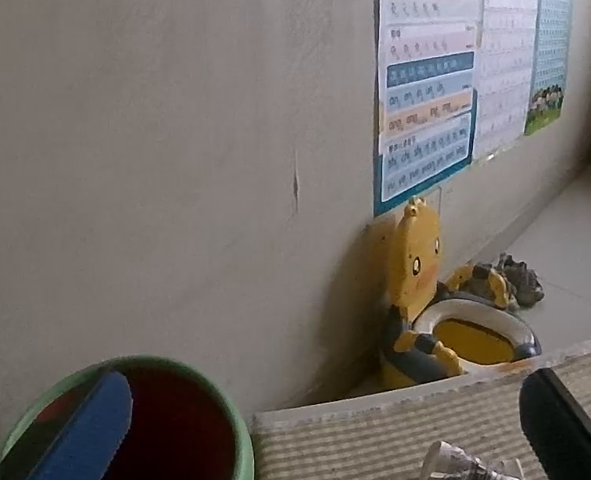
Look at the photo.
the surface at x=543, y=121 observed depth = 1.446 m
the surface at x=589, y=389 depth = 0.427 m
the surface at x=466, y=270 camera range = 1.032 m
